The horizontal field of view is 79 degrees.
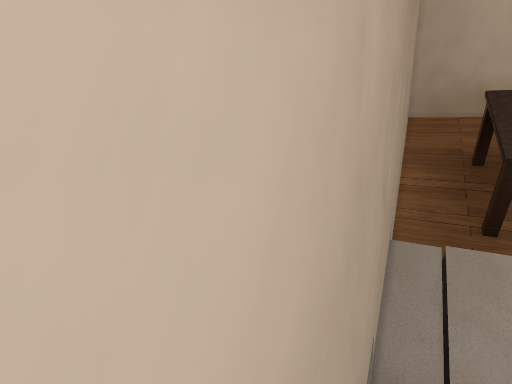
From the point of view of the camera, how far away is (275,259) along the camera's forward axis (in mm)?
149

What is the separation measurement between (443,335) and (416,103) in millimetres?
3488

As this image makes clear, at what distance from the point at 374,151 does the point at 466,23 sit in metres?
4.156

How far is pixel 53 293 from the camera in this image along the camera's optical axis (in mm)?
53

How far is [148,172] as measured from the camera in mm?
70

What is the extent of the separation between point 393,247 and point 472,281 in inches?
17.76

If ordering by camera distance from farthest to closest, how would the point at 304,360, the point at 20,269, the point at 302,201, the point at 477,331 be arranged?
the point at 477,331
the point at 304,360
the point at 302,201
the point at 20,269

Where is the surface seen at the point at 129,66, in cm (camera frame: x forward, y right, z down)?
(6.2, -2.5, -2.5)

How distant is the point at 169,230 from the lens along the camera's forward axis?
7.8 cm

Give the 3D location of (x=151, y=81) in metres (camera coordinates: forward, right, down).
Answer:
(0.068, -0.023, -0.024)

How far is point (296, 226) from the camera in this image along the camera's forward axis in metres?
0.174

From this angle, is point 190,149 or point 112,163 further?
point 190,149

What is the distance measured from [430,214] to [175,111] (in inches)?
128.97

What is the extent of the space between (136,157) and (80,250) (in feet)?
0.070

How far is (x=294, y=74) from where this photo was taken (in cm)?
14.7

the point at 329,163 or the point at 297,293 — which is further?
the point at 329,163

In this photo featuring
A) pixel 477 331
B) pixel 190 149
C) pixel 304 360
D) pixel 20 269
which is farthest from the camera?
pixel 477 331

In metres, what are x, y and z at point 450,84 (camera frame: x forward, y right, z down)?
(3.971, 2.481, -1.371)

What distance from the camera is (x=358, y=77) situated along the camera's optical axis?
308mm

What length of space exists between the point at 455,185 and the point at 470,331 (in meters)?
2.029

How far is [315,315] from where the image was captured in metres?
0.242

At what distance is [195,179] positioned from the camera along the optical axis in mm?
86
